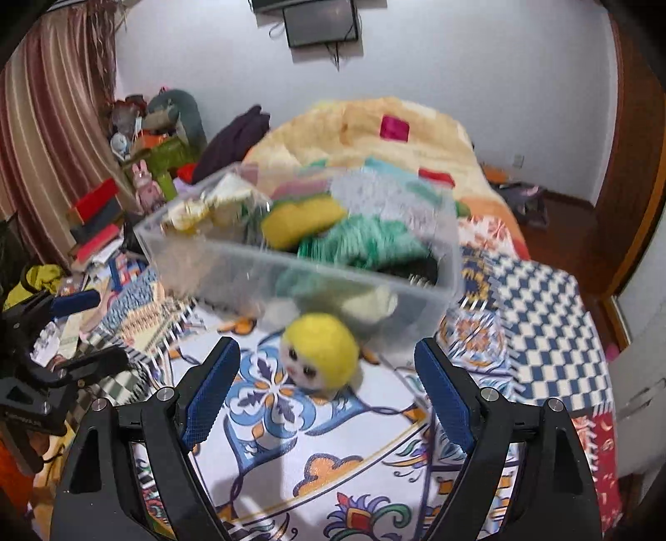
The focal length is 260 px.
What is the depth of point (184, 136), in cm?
136.3
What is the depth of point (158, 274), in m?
0.217
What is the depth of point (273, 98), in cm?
131.4
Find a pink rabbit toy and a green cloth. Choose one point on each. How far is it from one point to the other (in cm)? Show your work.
Pink rabbit toy: at (149, 192), depth ≈ 91.9 cm
Green cloth: at (366, 243), depth ≈ 16.5 cm
Offset in the image plane ≈ 89.8 cm
Depth offset = 91.9 - 16.5 = 75.4 cm
Total distance = sqrt(offset in the image plane^2 + depth offset^2) = sqrt(89.8^2 + 75.4^2) = 117.3 cm
